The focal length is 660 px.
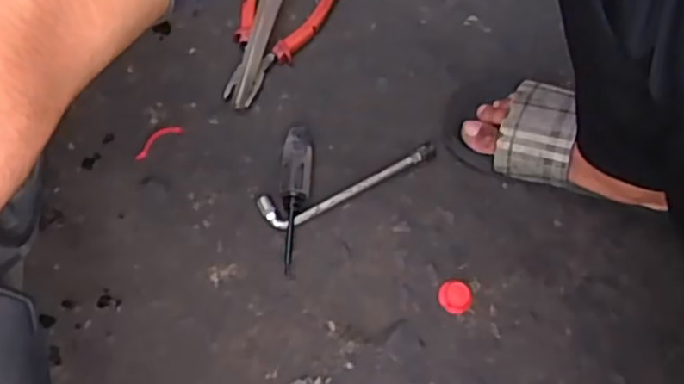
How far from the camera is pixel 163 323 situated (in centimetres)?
64.2

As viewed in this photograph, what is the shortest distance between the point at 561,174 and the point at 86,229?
1.566 feet

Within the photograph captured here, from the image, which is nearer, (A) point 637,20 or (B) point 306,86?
(A) point 637,20

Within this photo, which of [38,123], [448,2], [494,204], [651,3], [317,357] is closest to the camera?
[38,123]

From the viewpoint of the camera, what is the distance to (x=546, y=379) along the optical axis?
0.638 m

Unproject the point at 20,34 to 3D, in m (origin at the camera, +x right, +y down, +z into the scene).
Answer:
(-0.086, -0.042, 0.177)

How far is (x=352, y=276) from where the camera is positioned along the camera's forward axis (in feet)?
2.191

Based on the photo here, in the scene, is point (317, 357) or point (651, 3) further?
point (317, 357)

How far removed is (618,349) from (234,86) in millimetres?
480

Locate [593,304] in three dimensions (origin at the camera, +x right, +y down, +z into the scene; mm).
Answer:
(254, 113, 669)

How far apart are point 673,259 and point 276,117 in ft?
1.457

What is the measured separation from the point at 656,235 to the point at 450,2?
1.179 feet

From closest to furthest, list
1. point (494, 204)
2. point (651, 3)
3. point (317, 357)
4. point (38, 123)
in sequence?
point (38, 123)
point (651, 3)
point (317, 357)
point (494, 204)

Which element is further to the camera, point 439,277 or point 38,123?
point 439,277

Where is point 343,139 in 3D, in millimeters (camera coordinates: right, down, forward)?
(1, -58, 722)

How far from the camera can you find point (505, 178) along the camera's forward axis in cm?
70.9

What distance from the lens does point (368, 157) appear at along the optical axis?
2.353 ft

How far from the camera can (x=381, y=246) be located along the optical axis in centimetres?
68.3

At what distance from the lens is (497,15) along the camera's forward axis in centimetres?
78.9

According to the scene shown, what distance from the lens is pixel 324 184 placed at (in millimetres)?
697

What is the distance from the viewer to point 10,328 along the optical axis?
34.4 cm

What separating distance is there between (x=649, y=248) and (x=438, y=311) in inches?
9.27

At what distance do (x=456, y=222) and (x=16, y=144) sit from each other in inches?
21.84
